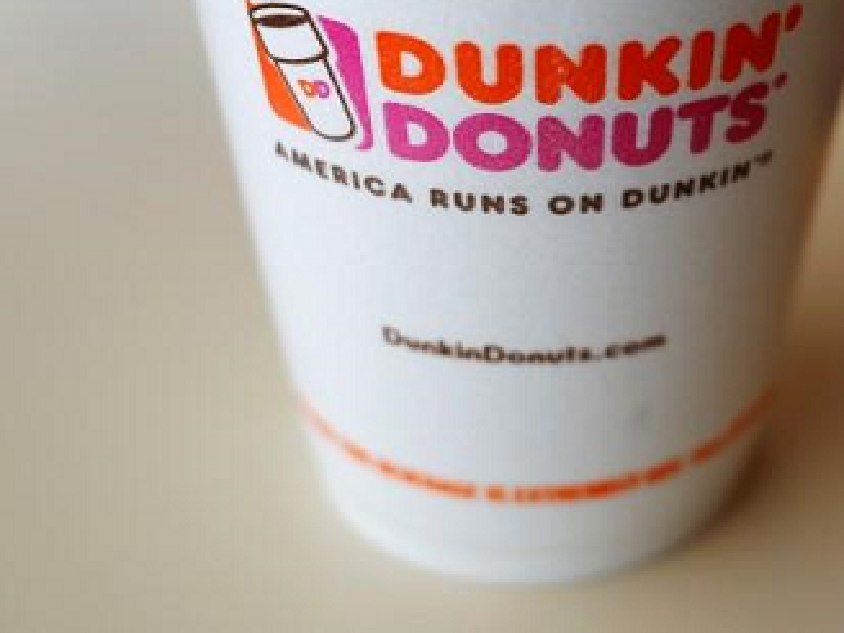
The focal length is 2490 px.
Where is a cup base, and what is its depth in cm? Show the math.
Pixel: (544, 562)
Edge pixels: (369, 541), (724, 505)
Size in the image = sqrt((724 - 369)^2 + (541 - 505)^2) = 357 px
Physical size ≈ 5.0 cm
Depth = focal length * physical size / size in the image = 2490 * 5.0 / 357 = 34.9 cm
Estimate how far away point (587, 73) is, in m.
0.291
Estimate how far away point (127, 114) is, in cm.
44.0
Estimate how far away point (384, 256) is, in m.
0.309
